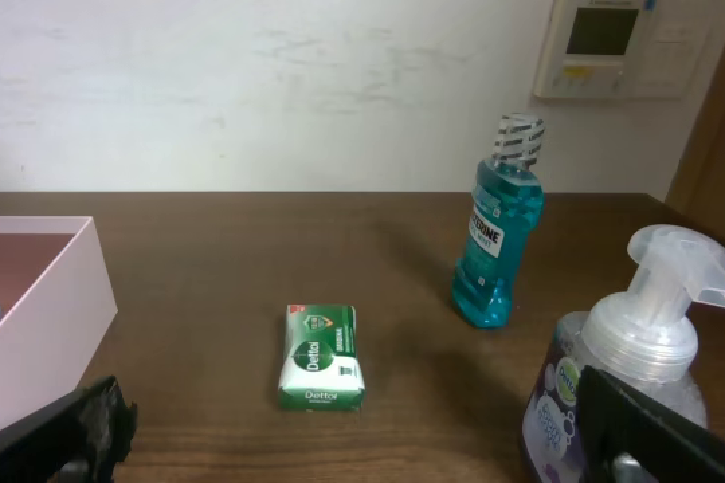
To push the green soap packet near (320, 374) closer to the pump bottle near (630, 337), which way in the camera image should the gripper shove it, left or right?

right

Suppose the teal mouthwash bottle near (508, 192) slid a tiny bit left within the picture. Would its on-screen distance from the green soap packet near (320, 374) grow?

no

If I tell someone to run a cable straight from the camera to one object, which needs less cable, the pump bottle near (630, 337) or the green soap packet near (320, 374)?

the pump bottle

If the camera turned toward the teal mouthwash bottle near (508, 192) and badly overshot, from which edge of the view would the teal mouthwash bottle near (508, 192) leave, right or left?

left

